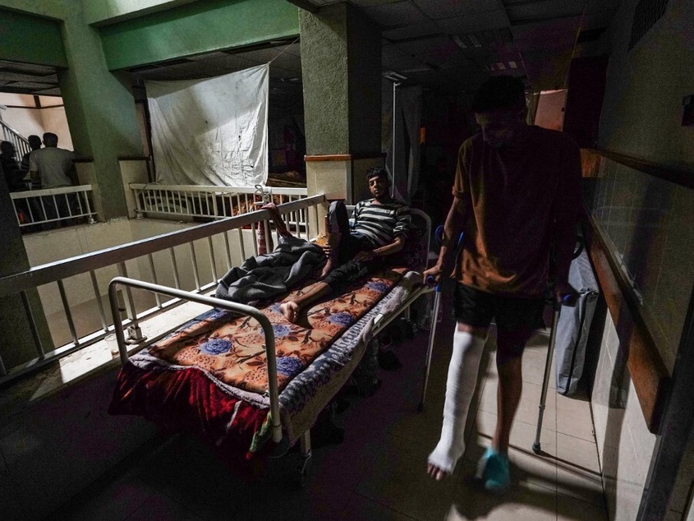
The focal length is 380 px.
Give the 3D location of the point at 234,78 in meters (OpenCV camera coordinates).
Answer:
(-1.15, -1.85, 3.87)

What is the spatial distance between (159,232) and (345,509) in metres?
4.94

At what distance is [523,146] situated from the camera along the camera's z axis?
4.42ft

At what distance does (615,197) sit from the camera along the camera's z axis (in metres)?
1.89

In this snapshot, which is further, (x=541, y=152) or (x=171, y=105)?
(x=171, y=105)

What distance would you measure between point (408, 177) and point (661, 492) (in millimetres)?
5617

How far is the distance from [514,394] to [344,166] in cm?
240

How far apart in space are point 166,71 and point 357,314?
16.7ft

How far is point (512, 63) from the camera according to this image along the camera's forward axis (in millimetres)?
5556

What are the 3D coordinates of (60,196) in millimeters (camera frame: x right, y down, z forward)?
(-3907, -867, 5165)

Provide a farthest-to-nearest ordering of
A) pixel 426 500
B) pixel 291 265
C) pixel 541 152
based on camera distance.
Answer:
pixel 291 265
pixel 426 500
pixel 541 152

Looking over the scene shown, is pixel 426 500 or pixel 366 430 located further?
pixel 366 430

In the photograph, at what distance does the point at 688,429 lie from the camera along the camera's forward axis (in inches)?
37.2

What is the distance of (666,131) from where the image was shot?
1.41 meters

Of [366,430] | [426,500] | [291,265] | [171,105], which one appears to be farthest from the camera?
[171,105]

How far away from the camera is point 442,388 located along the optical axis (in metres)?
2.29

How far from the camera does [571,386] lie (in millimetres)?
2179

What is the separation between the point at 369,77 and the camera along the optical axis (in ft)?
11.6

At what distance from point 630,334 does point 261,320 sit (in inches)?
47.4

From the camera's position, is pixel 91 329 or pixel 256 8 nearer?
pixel 256 8

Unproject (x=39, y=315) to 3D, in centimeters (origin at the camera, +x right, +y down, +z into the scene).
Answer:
(-169, 30, 208)

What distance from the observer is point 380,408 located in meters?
2.12

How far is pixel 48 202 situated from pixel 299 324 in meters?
4.96
